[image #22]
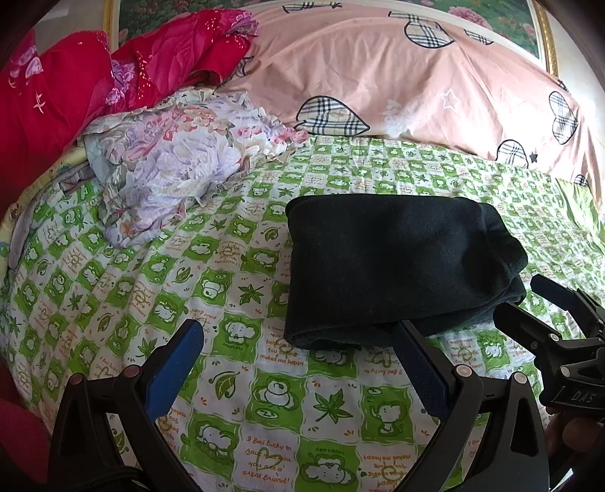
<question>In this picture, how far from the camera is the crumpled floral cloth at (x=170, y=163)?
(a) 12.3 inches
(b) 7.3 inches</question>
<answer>(a) 12.3 inches</answer>
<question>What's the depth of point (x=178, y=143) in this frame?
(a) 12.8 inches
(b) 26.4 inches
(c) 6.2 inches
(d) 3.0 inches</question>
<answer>(a) 12.8 inches</answer>
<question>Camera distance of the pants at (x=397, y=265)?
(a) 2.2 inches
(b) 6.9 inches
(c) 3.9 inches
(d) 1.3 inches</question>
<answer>(b) 6.9 inches</answer>
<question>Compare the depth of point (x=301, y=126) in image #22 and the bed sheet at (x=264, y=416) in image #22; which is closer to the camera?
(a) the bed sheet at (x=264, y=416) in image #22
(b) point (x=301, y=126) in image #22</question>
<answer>(a) the bed sheet at (x=264, y=416) in image #22</answer>
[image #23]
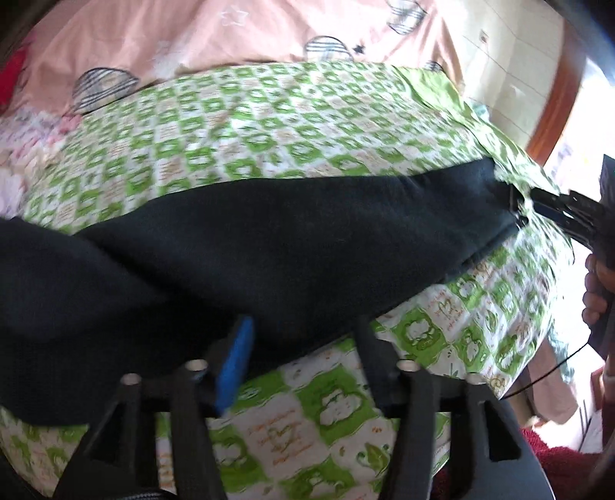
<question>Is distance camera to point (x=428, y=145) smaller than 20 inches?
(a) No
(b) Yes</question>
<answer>(b) Yes</answer>
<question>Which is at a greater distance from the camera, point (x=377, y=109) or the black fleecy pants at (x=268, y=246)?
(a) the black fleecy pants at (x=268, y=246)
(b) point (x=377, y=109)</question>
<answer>(b) point (x=377, y=109)</answer>
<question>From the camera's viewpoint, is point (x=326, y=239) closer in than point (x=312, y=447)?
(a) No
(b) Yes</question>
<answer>(a) No</answer>
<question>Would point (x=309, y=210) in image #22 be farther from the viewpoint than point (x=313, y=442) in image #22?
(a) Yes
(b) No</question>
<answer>(a) Yes</answer>
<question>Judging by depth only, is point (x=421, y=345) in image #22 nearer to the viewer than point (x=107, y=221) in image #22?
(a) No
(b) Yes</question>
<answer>(b) Yes</answer>
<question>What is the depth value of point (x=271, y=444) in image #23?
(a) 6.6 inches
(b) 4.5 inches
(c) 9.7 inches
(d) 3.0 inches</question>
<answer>(b) 4.5 inches</answer>
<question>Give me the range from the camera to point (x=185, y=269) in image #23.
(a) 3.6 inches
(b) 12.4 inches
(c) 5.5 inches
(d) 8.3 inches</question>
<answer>(c) 5.5 inches</answer>
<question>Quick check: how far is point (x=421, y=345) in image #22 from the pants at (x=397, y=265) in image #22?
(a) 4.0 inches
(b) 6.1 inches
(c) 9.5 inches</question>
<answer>(a) 4.0 inches</answer>
